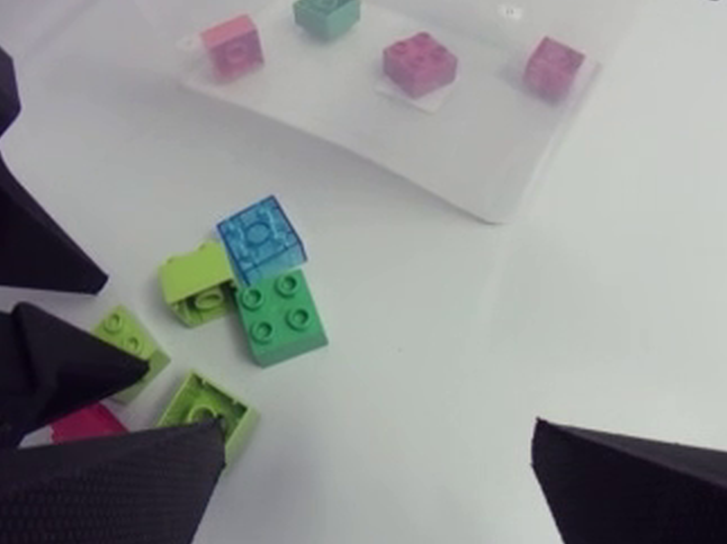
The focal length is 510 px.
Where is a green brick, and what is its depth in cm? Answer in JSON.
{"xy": [282, 324], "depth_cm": 21.2}
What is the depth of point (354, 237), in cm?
25.0
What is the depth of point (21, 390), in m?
0.112
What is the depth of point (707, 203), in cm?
26.1
